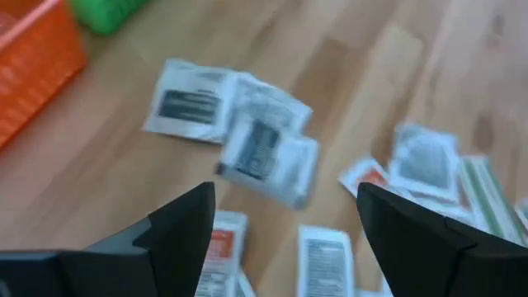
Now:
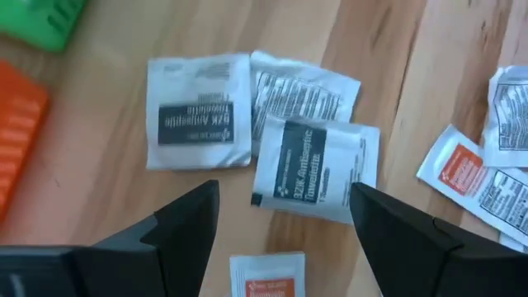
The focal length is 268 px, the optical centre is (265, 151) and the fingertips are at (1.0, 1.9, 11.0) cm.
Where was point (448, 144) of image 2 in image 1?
[364, 164]
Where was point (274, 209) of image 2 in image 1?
[232, 179]
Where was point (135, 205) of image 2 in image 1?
[123, 154]
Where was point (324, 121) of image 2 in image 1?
[281, 127]
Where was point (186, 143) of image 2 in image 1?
[178, 118]
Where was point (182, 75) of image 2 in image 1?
[189, 74]
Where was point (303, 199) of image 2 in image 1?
[255, 176]
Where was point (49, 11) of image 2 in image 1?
[111, 7]
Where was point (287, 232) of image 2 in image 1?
[238, 198]
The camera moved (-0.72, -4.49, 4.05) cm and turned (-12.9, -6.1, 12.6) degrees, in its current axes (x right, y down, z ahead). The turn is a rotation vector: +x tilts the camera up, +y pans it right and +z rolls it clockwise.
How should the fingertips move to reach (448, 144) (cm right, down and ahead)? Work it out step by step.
Same point in image 1: (364, 164)
Lens distortion: small
Corrected for the turn = (364, 164) rotated by (12.9, 6.1, -12.6) degrees = (394, 76)
Parallax in y = 76 - 144 = -68 px
Pixels from centre = 76 - 151 = -75 px
Depth = (focal length · move down - pixels from centre · move ahead) / parallax = (268 · (-4.49) - (-75) · 4.05) / (-68) = (-1203.32 - (-303.75)) / (-68) = -899.57 / (-68) = 13.2 cm
Right of the camera = (x - centre x) · depth / focal length = (448 - 265) · 13.2 / 268 = 9.0 cm
Down from the camera = (y - centre y) · depth / focal length = (144 - 151) · 13.2 / 268 = -0.3 cm
Offset = (right, down, depth) - fingertips = (9.0, -0.3, 13.2) - (1.0, 1.9, 11.0) = (8.0, -2.2, 2.2) cm
Between the fingers? no
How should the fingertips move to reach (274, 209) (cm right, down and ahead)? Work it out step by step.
Same point in image 1: (232, 179)
Lens distortion: small
Corrected for the turn = (232, 179) rotated by (12.9, 6.1, -12.6) degrees = (261, 122)
Parallax in y = 122 - 209 = -87 px
Pixels from centre = 122 - 151 = -29 px
Depth = (focal length · move down - pixels from centre · move ahead) / parallax = (268 · (-4.49) - (-29) · 4.05) / (-87) = (-1203.32 - (-117.45)) / (-87) = -1085.87 / (-87) = 12.5 cm
Right of the camera = (x - centre x) · depth / focal length = (274 - 265) · 12.5 / 268 = 0.4 cm
Down from the camera = (y - centre y) · depth / focal length = (209 - 151) · 12.5 / 268 = 2.7 cm
Offset = (right, down, depth) - fingertips = (0.4, 2.7, 12.5) - (1.0, 1.9, 11.0) = (-0.6, 0.8, 1.5) cm
Between the fingers? maybe
